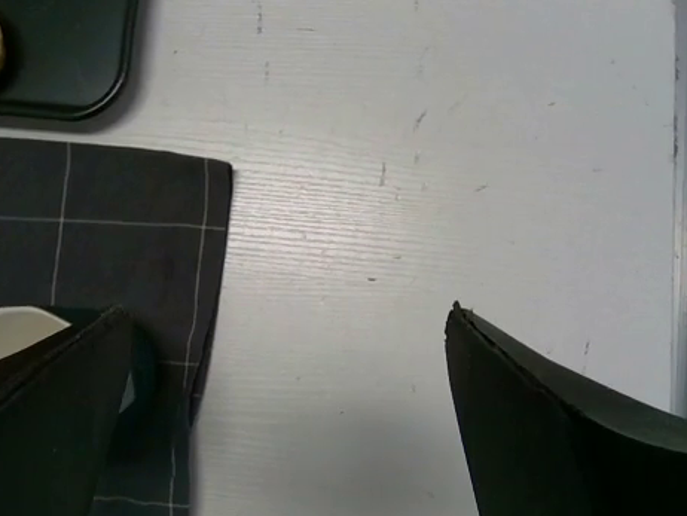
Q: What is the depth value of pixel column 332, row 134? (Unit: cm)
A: 38.2
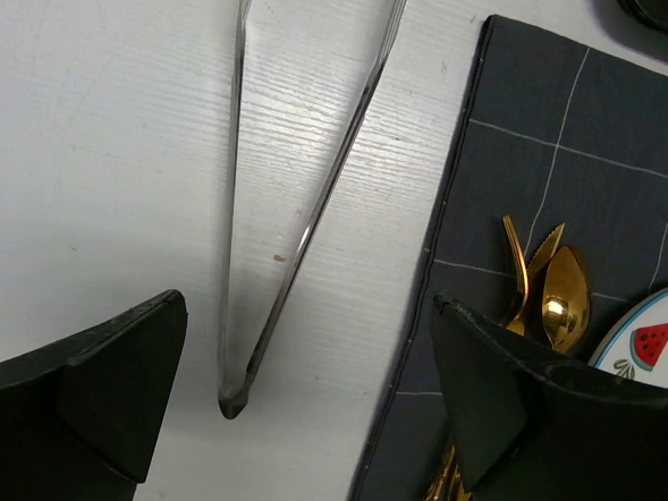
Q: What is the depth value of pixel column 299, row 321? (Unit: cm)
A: 27.1
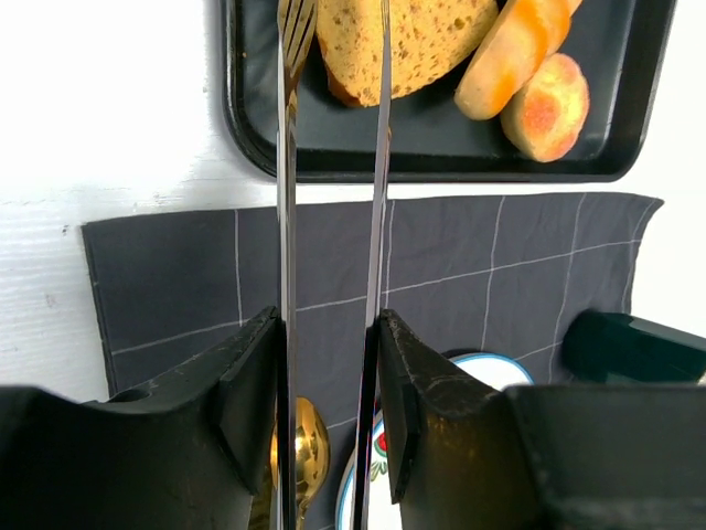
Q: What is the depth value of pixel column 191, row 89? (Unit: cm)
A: 20.0
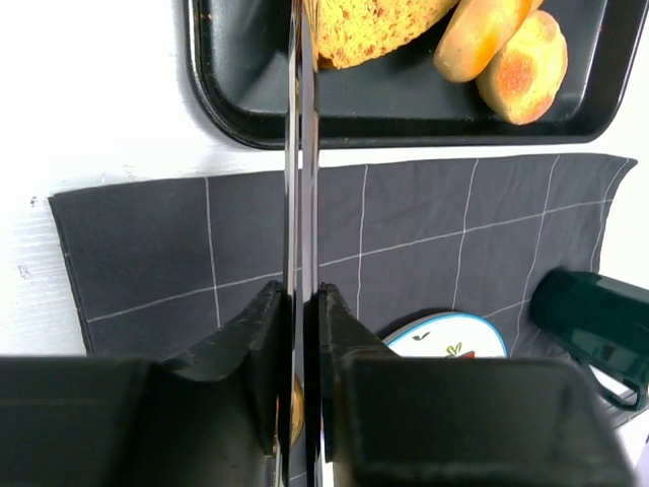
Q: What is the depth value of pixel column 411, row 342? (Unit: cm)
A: 30.9
